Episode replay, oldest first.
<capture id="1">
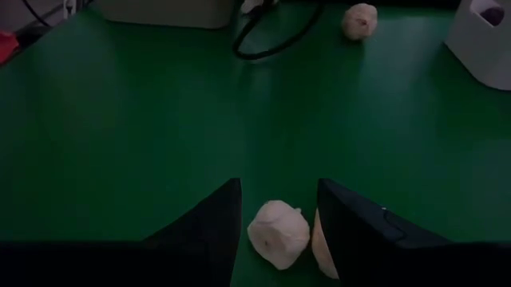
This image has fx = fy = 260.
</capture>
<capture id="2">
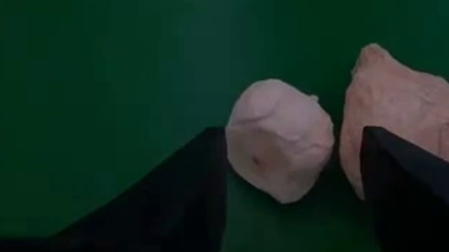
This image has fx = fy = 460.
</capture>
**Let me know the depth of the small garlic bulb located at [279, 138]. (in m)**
0.132

